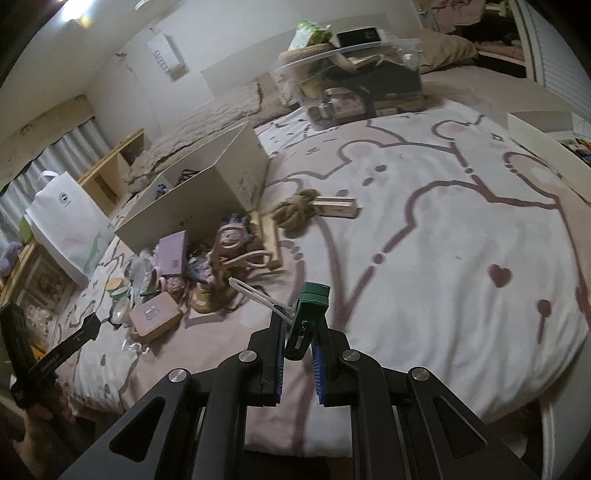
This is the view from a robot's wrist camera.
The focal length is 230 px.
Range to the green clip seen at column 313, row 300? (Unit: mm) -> 81mm from the camera.
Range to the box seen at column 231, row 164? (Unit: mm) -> 334mm from the camera.
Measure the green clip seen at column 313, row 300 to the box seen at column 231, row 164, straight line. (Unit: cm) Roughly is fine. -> I'd say 32cm.
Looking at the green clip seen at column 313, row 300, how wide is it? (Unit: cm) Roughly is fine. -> About 1cm across.
